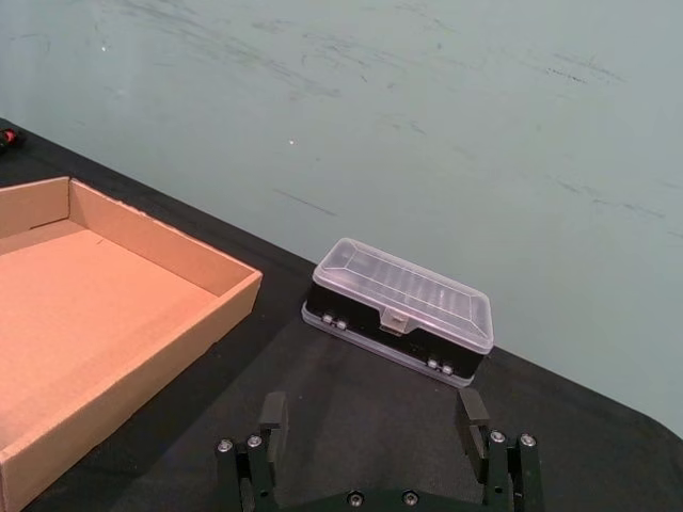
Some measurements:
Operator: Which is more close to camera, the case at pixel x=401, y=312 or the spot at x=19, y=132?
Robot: The case at pixel x=401, y=312.
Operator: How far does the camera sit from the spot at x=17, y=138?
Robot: About 472 millimeters.
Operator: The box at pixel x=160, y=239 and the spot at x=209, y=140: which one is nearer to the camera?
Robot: The box at pixel x=160, y=239.
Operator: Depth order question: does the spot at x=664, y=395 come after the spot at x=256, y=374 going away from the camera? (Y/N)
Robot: Y.
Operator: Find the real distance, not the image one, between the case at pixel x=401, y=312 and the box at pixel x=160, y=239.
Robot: About 209 millimeters.
